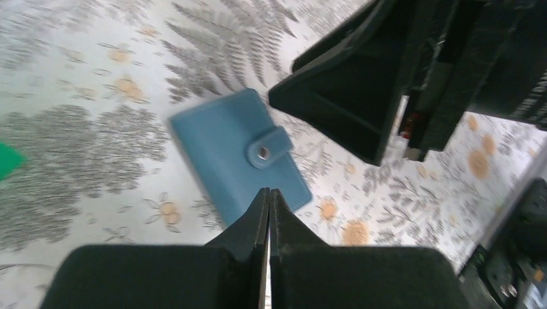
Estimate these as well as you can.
Depth estimate for the spot at (53, 108), please. Tell me briefly.
Estimated at 18.4 centimetres.
How far apart, point to point, are the spot at (115, 219) and the spot at (501, 140)? Tell me briefly.
approx 47.8 centimetres
Which one is deeper in the image, the spot at (87, 187) or the spot at (501, 140)? Tell me briefly.
The spot at (501, 140) is more distant.
If I'm looking through this camera, how far away is the spot at (112, 184)? Tell me briefly.
Around 18.9 centimetres.
What's the depth of the spot at (136, 123) in this frame? Tell me briefly.
Looks like 20.2 centimetres.
In this image, is the spot at (118, 129) over 29 centimetres away from the camera? Write 1 for yes and 0 for no.
0
Estimate how far the spot at (53, 108) lies from the spot at (118, 129) in the physical scene. Tell me briefly.
About 4.1 centimetres apart.
